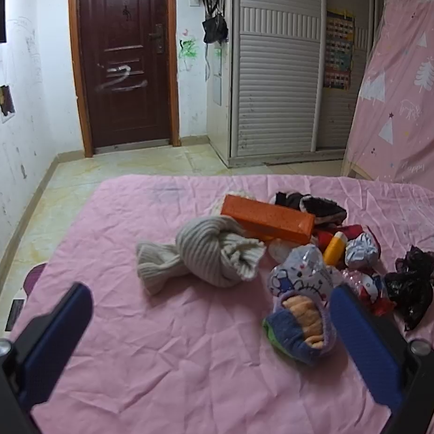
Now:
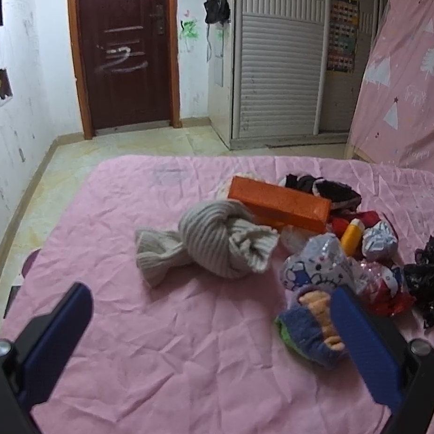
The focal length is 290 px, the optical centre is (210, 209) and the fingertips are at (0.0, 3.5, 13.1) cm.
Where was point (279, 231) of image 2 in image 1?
[267, 243]
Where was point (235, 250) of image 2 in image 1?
[226, 261]
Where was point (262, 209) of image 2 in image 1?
[252, 224]
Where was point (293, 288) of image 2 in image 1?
[278, 294]
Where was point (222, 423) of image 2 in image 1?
[214, 414]
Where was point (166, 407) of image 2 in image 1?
[163, 400]
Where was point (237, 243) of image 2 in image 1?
[228, 254]
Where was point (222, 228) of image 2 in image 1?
[215, 241]
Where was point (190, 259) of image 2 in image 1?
[186, 270]
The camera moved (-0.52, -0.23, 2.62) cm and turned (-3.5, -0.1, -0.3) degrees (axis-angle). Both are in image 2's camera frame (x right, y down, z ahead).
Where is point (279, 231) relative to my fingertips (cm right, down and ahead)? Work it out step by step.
Same point in image 1: (267, 243)
Lens distortion: small
Corrected for the turn = (267, 243) rotated by (3.5, 0.1, 0.3) degrees = (267, 225)
Disparity in x = 267 - 279 = -12 px
Pixels from centre = 267 - 210 = 57 px
Depth = (focal length * move right - pixels from centre * move ahead) / disparity = (290 * (-0.52) - 57 * 2.62) / (-12) = (-150.8 - 149.34) / (-12) = -300.14 / (-12) = 25.0 cm
Right of the camera ≈ 6.1 cm
Down from the camera ≈ 1.9 cm
Offset = (right, down, depth) - fingertips = (6.1, 1.9, 25.0) - (0.0, 3.5, 13.1) = (6.1, -1.6, 11.9) cm
Is that point where the fingertips would close? no
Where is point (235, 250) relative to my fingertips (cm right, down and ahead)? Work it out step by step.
Same point in image 1: (226, 261)
Lens distortion: small
Corrected for the turn = (226, 261) rotated by (3.5, 0.1, 0.3) degrees = (226, 243)
Disparity in x = 226 - 235 = -9 px, too small to triangulate
Depth ≈ 21.5 cm
Right of the camera = (x - centre x) * depth / focal length = (235 - 210) * 21.5 / 290 = 1.9 cm
Down from the camera = (y - centre y) * depth / focal length = (250 - 209) * 21.5 / 290 = 3.0 cm
Offset = (right, down, depth) - fingertips = (1.9, 3.0, 21.5) - (0.0, 3.5, 13.1) = (1.9, -0.5, 8.4) cm
Is that point where the fingertips would close? no
